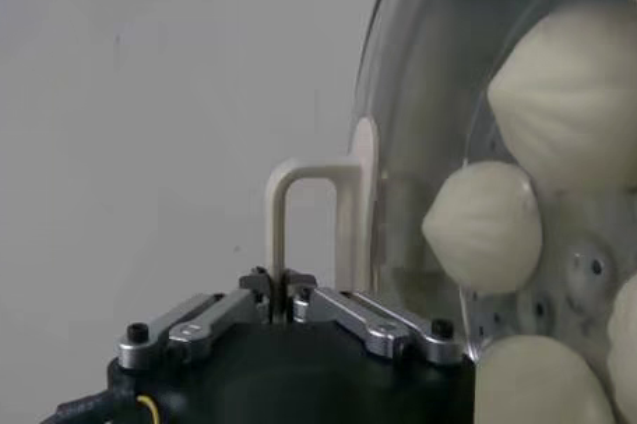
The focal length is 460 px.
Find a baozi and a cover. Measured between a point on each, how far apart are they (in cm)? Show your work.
Baozi: at (590, 92), depth ≈ 16.1 cm
Cover: at (527, 122), depth ≈ 18.1 cm
Difference across the image ≈ 1.3 cm
Depth difference = 18.1 - 16.1 = 2.0 cm
Straight-line distance = √(difference across the image² + depth difference²) = √(1.3² + 2.0²) = 2.4 cm
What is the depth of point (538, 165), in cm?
18.7
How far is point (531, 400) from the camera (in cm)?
19.5
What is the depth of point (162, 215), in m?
0.508
